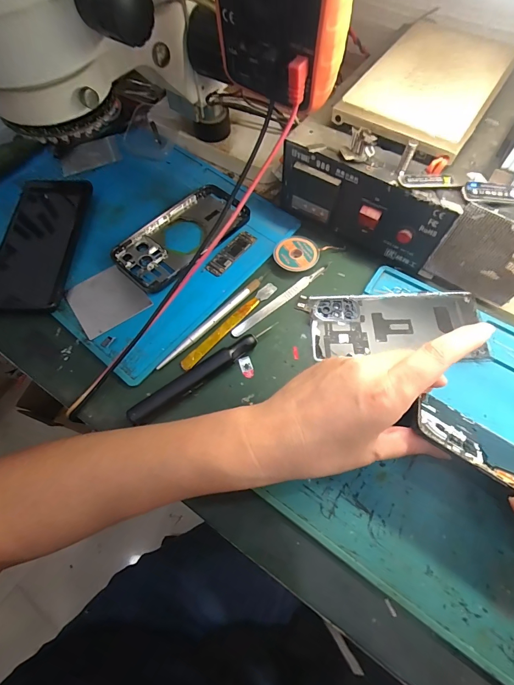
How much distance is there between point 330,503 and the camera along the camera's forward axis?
0.25 meters

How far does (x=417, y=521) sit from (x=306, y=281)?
0.22 meters

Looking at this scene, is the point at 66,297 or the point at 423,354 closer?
the point at 423,354

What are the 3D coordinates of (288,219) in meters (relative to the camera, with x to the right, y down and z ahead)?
(0.034, -0.133, 0.360)

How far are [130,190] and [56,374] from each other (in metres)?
0.22

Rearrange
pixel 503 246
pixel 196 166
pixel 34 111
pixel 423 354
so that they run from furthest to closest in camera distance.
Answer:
pixel 196 166
pixel 503 246
pixel 34 111
pixel 423 354

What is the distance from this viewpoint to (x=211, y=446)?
0.679 feet

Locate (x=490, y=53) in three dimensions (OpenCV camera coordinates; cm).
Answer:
(22.3, -27.6, 31.7)

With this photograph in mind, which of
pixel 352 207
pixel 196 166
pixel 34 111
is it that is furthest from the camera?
pixel 196 166

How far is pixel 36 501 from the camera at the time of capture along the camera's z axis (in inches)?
8.05

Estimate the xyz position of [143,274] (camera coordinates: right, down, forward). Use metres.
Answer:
(-0.111, -0.066, 0.324)

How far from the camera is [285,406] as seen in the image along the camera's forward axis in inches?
8.52

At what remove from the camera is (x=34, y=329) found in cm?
30.4

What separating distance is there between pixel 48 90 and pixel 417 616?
41.4 centimetres

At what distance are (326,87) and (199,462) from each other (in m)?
0.26

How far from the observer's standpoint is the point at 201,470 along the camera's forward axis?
20.2cm

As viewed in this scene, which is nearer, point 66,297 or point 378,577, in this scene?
point 378,577

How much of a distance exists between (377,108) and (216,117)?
0.18m

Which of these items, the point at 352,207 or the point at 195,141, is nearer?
the point at 352,207

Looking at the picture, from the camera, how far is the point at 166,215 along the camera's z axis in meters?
0.36

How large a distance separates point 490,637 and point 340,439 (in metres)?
0.16

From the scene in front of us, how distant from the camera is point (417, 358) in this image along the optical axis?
19.9 cm

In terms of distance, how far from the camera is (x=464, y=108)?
0.28 metres
